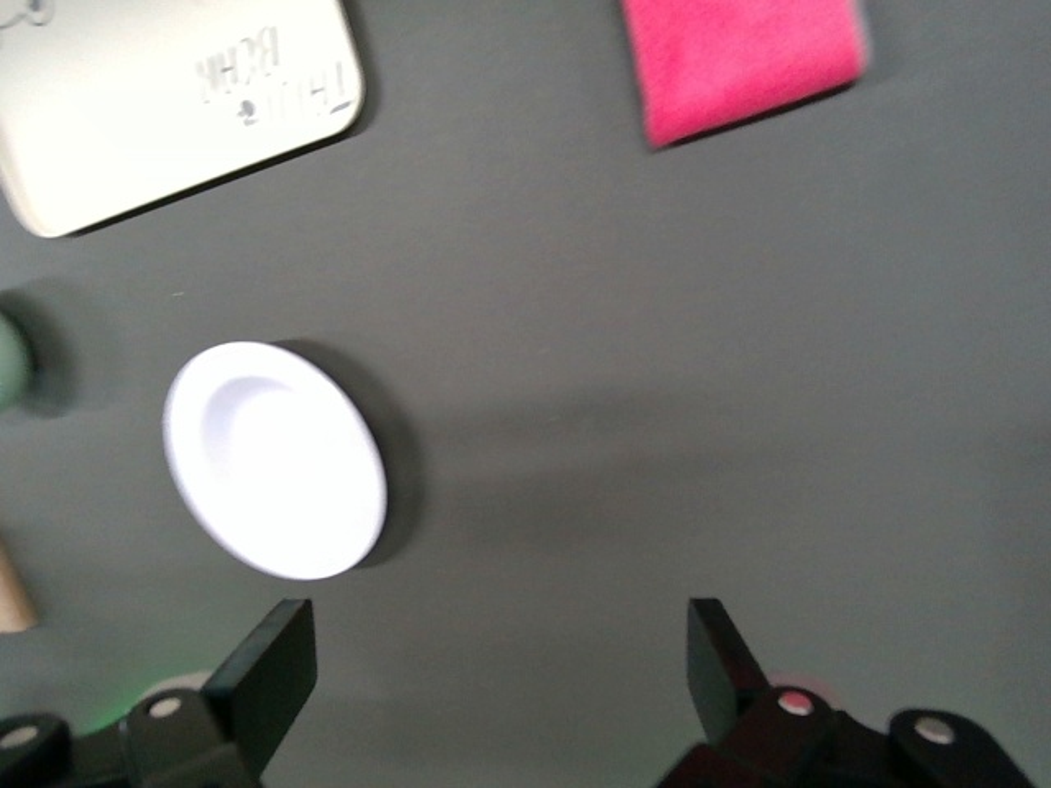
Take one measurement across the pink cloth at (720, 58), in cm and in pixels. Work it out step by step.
True span ~ 12.1 cm
Opposite edges: (637, 74), (865, 32)
Apparent span = sqrt((865 - 637)**2 + (74 - 32)**2) = 232 px
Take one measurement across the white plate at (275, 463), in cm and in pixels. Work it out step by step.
True span ~ 21.6 cm
Opposite edges: (203, 354), (346, 568)
Apparent span = sqrt((346 - 203)**2 + (568 - 354)**2) = 257 px
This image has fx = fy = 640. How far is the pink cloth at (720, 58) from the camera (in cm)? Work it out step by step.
Distance = focal length * true span / apparent span = 640 * 12.1 / 232 = 33.4 cm
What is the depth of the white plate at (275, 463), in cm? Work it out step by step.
Distance = focal length * true span / apparent span = 640 * 21.6 / 257 = 53.8 cm
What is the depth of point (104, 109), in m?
0.517
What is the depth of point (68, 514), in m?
0.709
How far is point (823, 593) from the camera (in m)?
0.458
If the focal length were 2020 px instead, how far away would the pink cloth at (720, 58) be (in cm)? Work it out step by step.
Distance = focal length * true span / apparent span = 2020 * 12.1 / 232 = 105.4 cm
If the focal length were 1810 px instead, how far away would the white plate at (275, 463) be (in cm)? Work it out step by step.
Distance = focal length * true span / apparent span = 1810 * 21.6 / 257 = 152.1 cm
